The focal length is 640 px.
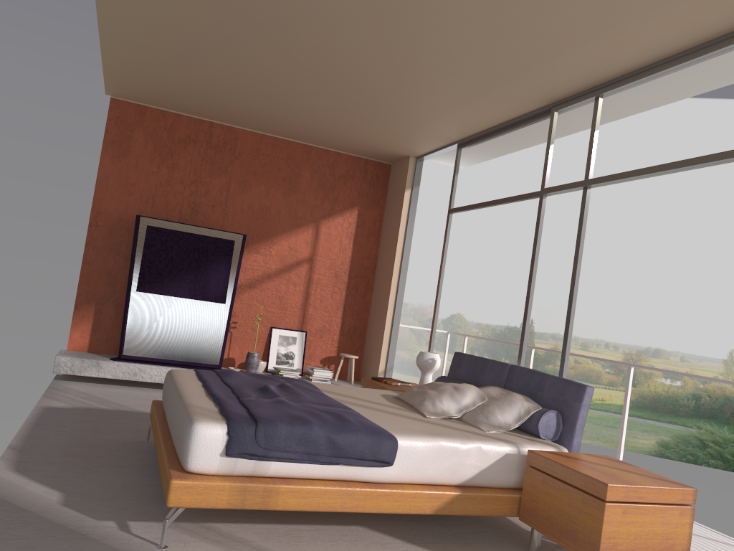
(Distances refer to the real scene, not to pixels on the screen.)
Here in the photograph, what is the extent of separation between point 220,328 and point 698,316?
19.7 metres

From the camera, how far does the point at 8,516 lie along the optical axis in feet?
9.71

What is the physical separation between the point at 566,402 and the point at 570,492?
92cm

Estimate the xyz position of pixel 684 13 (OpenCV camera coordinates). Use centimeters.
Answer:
(183, -151, 367)

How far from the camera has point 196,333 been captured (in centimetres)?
706

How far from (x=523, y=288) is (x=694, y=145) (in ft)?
25.4

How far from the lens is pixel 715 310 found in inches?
856

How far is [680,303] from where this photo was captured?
2211 cm

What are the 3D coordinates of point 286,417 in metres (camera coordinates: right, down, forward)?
(-0.41, 0.72, 3.23)

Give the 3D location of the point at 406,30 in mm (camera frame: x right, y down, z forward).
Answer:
(272, -1706, 4429)

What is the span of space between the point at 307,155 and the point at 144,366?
3208 millimetres

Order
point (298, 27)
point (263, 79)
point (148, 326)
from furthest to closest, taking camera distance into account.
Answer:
point (148, 326)
point (263, 79)
point (298, 27)

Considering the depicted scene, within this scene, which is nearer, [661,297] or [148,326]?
[148,326]

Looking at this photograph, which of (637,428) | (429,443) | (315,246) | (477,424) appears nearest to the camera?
(429,443)

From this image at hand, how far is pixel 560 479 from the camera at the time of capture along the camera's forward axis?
324 cm

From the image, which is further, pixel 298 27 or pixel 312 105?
pixel 312 105

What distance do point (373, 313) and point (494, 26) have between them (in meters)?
4.60

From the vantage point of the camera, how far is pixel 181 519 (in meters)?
3.25

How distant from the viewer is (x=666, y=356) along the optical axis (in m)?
22.1

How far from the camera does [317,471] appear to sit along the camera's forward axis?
3194 mm

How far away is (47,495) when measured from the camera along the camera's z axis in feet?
10.8

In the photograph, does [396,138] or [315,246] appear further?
[315,246]

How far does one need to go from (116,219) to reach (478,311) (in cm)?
1859
